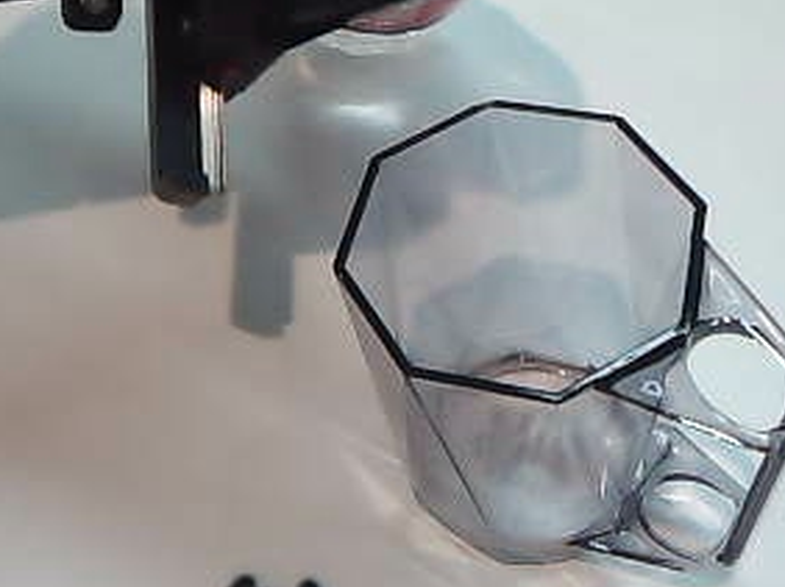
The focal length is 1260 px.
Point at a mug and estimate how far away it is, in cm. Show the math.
Location: (541, 299)
Edge pixels: (419, 134), (706, 572)
Span in pixels = sqrt((706 - 419)^2 + (572 - 134)^2) = 524 px
Real span ≈ 13.1 cm
Distance from the camera = focal length * real span / span in pixels = 1260 * 13.1 / 524 = 31.5 cm
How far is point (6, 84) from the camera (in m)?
0.47
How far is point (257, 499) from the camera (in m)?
0.35
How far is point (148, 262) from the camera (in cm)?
40.9
